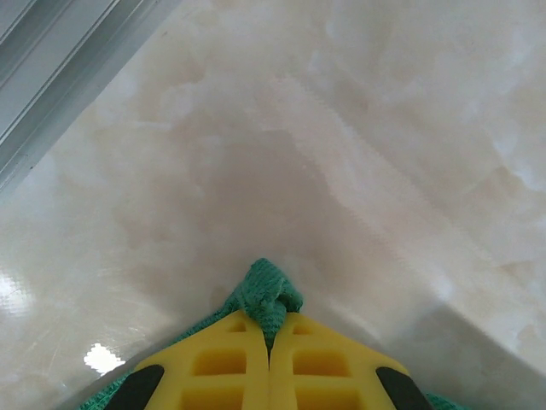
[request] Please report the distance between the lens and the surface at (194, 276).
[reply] 10 cm
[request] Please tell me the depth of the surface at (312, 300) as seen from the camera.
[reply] 10 cm
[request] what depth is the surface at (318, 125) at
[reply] 9 cm
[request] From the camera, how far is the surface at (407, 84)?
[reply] 10 cm
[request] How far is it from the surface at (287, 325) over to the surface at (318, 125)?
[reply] 5 cm
